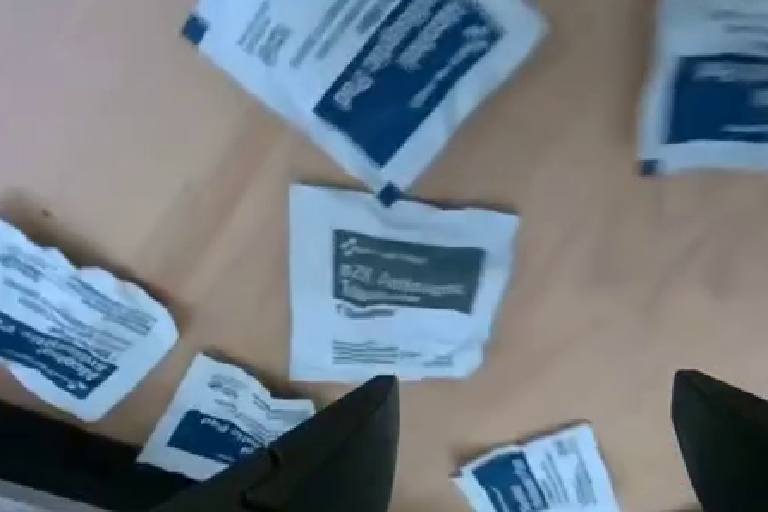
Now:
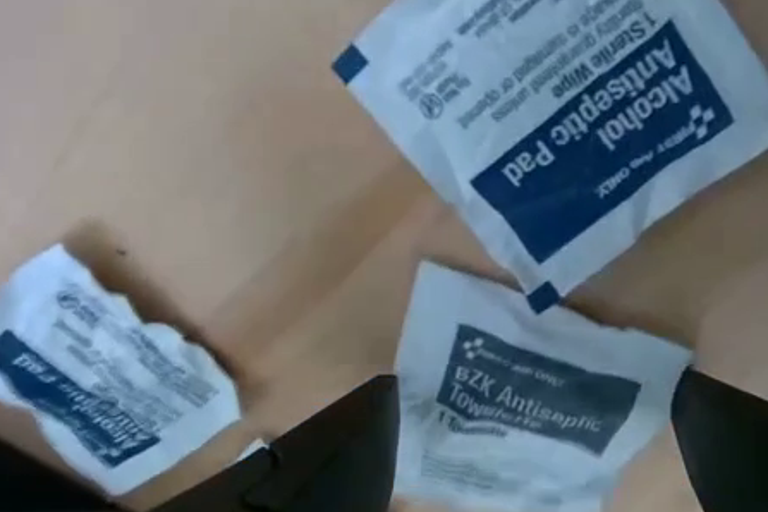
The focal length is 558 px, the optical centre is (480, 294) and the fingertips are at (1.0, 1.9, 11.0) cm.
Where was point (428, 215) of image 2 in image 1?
[288, 145]
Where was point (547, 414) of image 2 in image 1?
[421, 289]
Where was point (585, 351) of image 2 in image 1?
[435, 232]
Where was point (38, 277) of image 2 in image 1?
out of view
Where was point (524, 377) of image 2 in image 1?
[394, 262]
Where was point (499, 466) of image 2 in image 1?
[395, 339]
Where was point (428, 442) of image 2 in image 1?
[334, 331]
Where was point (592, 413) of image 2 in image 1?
[455, 280]
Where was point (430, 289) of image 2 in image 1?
[302, 206]
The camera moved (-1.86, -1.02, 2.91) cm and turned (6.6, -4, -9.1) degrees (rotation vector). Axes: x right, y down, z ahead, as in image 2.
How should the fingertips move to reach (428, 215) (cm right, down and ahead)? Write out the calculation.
Match in image 1: (288, 145)
Lens distortion: small
With the camera's turn undone = (288, 145) rotated by (-6.6, 4, 9.1) degrees = (354, 190)
Shift in x = 354 - 428 = -74 px
Pixels from centre = 354 - 480 = -126 px
Depth = (focal length * move right - pixels from centre * move ahead) / shift = (558 * (-1.86) - (-126) * 2.91) / (-74) = (-1037.88 - (-366.66)) / (-74) = -671.22 / (-74) = 9.1 cm
Right of the camera = (x - centre x) * depth / focal length = (428 - 480) * 9.1 / 558 = -0.8 cm
Down from the camera = (y - centre y) * depth / focal length = (215 - 294) * 9.1 / 558 = -1.3 cm
From the fingertips = (right, down, depth) - fingertips = (-0.8, -1.3, 9.1) - (1.0, 1.9, 11.0) = (-1.8, -3.2, -1.9) cm
Would the fingertips close on that exact spot? no
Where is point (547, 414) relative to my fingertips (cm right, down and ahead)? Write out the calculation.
Match in image 1: (421, 289)
Lens distortion: small
With the camera's turn undone = (421, 289) rotated by (-6.6, 4, 9.1) degrees = (456, 347)
Shift in x = 456 - 547 = -91 px
Pixels from centre = 456 - 480 = -24 px
Depth = (focal length * move right - pixels from centre * move ahead) / shift = (558 * (-1.86) - (-24) * 2.91) / (-91) = (-1037.88 - (-69.84)) / (-91) = -968.04 / (-91) = 10.6 cm
Right of the camera = (x - centre x) * depth / focal length = (547 - 480) * 10.6 / 558 = 1.3 cm
Down from the camera = (y - centre y) * depth / focal length = (414 - 294) * 10.6 / 558 = 2.3 cm
From the fingertips = (right, down, depth) - fingertips = (1.3, 2.3, 10.6) - (1.0, 1.9, 11.0) = (0.3, 0.4, -0.4) cm
Would the fingertips close on that exact spot? yes
